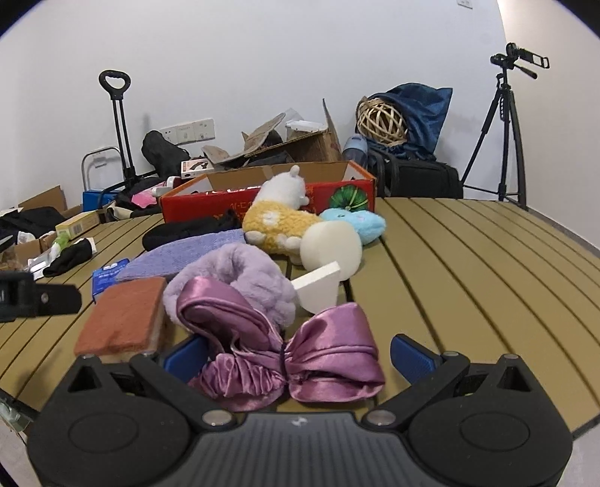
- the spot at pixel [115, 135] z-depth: 98.5 centimetres
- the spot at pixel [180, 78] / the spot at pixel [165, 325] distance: 117.5 centimetres
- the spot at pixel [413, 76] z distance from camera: 87.9 centimetres
